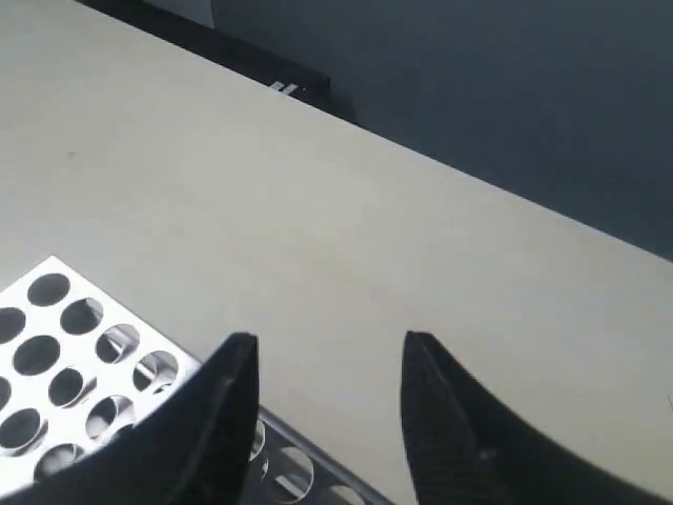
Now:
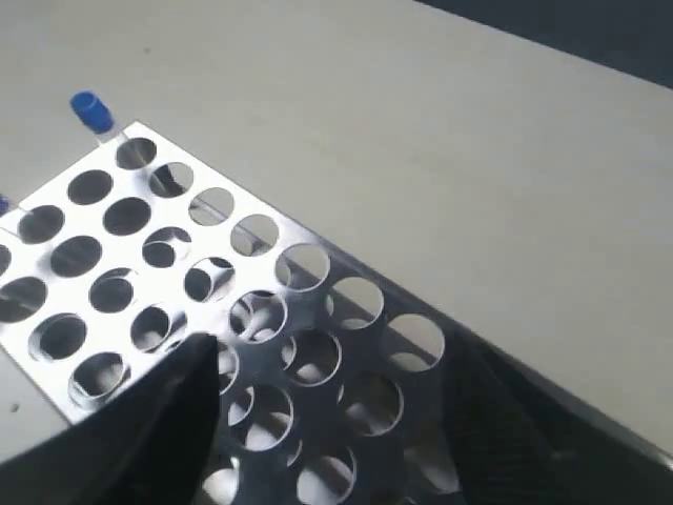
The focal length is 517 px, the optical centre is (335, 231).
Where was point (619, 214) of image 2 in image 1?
[487, 322]
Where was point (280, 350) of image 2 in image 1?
hidden
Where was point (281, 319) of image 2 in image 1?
hidden
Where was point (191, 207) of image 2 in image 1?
[98, 343]
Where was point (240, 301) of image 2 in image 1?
hidden
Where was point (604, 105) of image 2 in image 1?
[479, 221]
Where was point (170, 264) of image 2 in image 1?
[75, 402]
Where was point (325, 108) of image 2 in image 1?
[239, 218]
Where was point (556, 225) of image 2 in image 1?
[435, 333]
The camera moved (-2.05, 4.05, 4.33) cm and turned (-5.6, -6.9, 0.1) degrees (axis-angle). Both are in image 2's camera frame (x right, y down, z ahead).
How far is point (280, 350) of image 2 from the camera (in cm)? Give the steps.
Same point in image 1: hidden, so can't triangulate
Estimated depth: about 18.6 cm
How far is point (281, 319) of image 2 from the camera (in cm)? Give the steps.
Same point in image 1: hidden, so can't triangulate
Estimated depth: about 19.6 cm
